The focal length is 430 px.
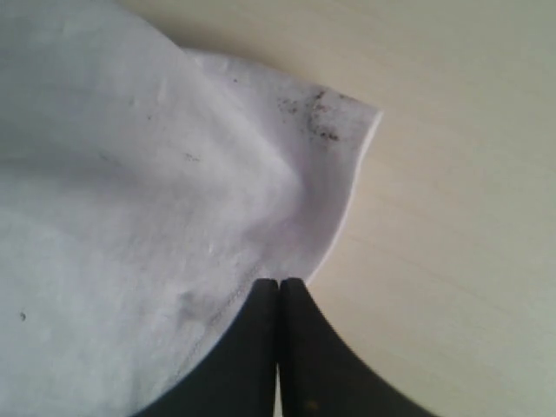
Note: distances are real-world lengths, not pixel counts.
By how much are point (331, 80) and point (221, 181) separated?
57 mm

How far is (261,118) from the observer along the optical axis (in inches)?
6.26

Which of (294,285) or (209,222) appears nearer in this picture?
(294,285)

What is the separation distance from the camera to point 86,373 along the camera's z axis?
0.185m

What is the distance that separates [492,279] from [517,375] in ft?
0.133

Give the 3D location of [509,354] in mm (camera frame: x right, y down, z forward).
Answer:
(91, 64, 169)

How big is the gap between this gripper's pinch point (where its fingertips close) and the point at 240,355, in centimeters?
4.2

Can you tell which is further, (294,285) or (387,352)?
(387,352)

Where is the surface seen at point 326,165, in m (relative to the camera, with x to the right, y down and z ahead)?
(0.018, -0.010, 0.159)

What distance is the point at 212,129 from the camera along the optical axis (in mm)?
160

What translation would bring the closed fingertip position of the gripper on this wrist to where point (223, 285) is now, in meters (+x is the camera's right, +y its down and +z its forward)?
(-0.021, 0.006, 0.054)

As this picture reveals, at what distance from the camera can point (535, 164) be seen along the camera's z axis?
0.158 meters

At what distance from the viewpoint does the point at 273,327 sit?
0.298ft

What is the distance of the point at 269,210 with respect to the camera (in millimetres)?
166

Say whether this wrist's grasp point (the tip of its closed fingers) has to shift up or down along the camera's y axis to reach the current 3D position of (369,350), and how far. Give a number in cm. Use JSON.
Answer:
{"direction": "down", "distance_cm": 3.3}

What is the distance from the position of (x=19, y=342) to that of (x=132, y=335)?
5.1 cm

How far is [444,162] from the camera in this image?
0.529 feet

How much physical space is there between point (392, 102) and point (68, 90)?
0.122 meters

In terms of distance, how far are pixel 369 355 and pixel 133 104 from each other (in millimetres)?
136

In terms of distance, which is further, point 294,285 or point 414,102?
point 414,102

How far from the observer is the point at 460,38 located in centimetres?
15.5

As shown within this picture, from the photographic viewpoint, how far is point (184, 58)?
156 mm

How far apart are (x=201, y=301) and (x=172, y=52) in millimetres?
98

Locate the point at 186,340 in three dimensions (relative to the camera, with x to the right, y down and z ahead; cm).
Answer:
(-3.8, 6.2, 17.9)

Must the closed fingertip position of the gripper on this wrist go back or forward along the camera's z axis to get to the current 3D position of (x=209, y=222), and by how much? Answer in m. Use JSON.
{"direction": "forward", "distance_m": 0.050}
